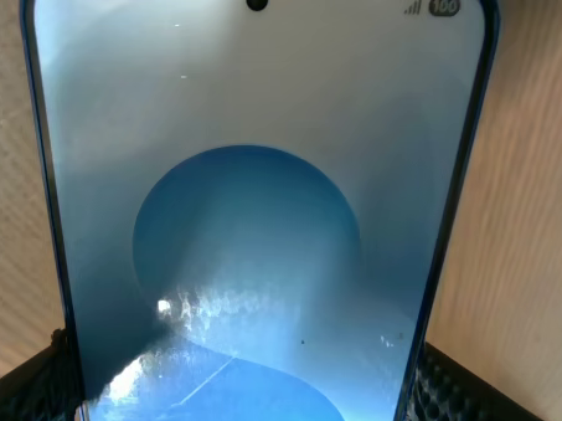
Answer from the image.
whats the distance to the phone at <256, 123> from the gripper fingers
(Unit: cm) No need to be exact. 6
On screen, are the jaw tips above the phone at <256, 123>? no
